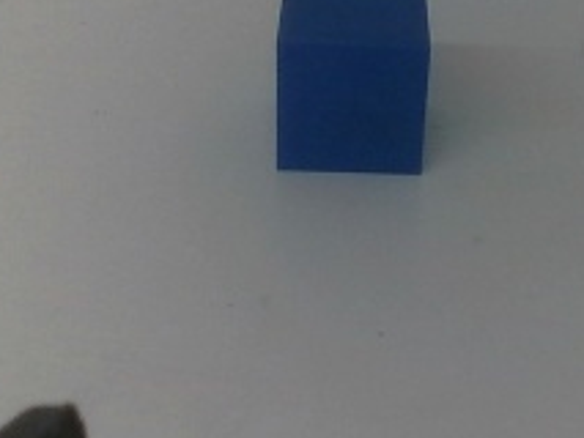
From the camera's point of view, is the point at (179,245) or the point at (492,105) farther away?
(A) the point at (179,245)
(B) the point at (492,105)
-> B
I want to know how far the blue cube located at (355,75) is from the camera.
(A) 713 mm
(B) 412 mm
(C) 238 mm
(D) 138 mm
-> B
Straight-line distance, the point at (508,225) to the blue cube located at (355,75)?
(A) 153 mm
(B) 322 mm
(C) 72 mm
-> C
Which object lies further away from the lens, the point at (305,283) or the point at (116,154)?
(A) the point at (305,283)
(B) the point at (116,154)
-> B
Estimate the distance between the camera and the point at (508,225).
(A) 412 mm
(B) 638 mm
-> A
